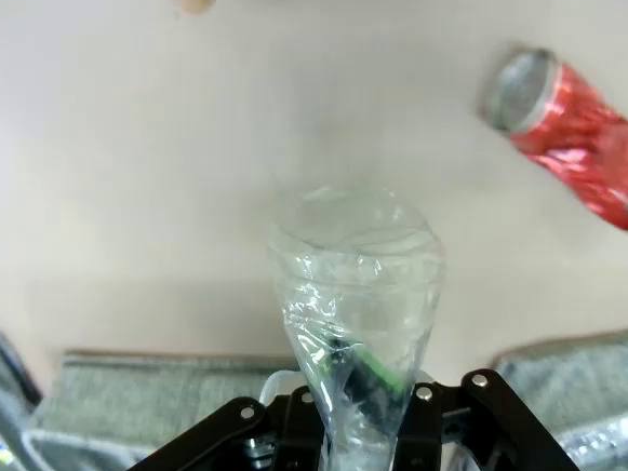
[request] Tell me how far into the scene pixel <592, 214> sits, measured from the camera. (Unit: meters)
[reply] 0.220 m.
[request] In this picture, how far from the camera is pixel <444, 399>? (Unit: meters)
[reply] 0.106 m.
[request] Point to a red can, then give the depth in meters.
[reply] <579, 140>, 0.159 m
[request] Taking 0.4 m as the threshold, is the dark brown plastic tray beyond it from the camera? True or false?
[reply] Not visible.
